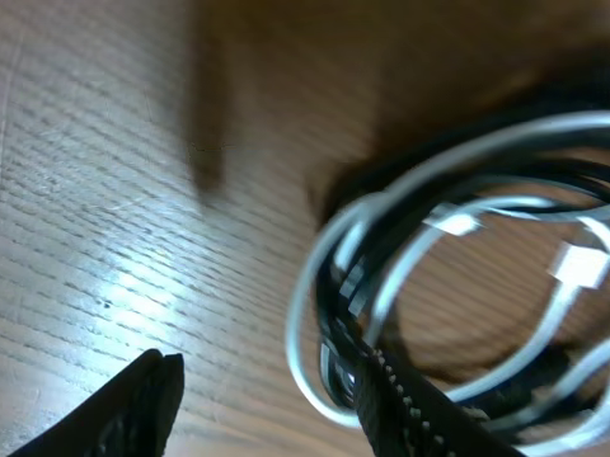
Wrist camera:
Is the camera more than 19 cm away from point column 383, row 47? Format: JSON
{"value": false}
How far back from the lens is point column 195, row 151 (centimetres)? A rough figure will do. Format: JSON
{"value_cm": 11}
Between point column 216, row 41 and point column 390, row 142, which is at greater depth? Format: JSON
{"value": "point column 390, row 142"}
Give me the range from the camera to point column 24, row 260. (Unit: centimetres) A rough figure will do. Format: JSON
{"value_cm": 12}
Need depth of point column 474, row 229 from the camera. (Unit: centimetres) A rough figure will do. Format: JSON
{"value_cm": 14}
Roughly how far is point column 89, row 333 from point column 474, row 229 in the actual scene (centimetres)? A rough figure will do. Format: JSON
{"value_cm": 13}
